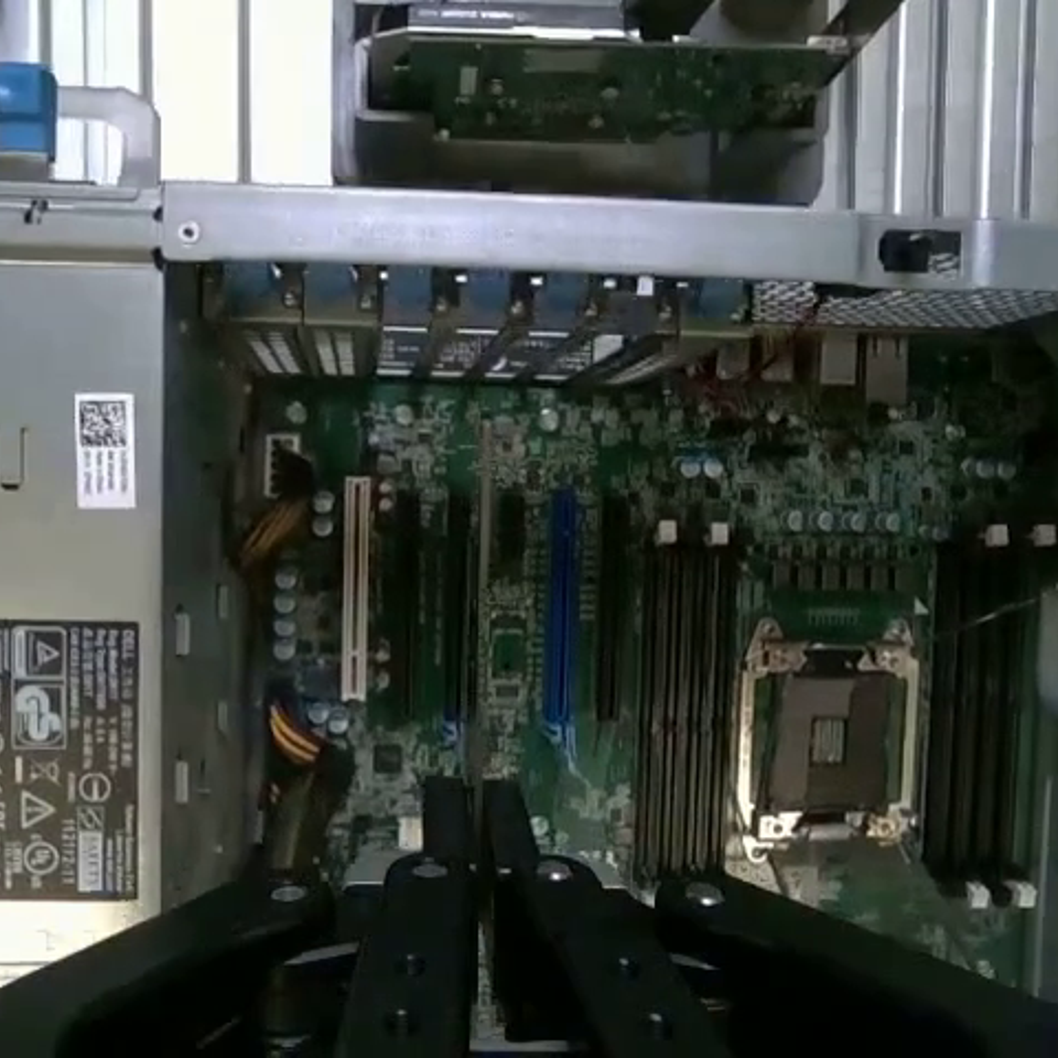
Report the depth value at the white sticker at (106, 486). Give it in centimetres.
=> 19.3 centimetres
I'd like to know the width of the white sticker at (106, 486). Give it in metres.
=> 0.012 metres
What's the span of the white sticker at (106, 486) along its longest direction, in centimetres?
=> 2.5 centimetres
